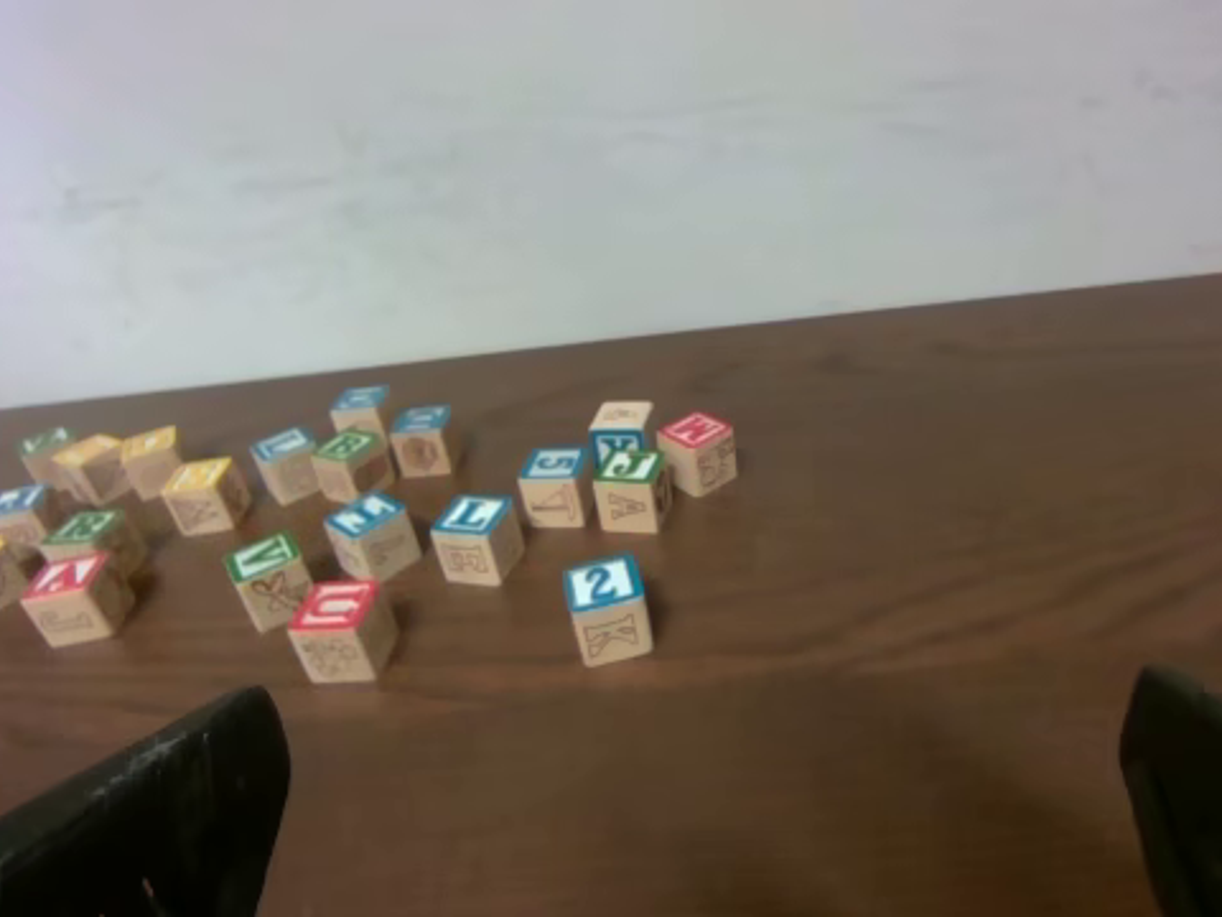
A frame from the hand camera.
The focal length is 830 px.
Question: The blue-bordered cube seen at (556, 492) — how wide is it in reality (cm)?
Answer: Approx. 3.4 centimeters

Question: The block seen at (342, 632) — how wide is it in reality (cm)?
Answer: Approx. 4.2 centimeters

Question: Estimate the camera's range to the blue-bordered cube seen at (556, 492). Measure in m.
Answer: Approx. 0.409 meters

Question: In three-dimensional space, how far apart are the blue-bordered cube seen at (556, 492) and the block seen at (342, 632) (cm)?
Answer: Approx. 12.0 centimeters

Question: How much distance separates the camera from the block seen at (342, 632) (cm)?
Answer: Approx. 32.9 centimeters

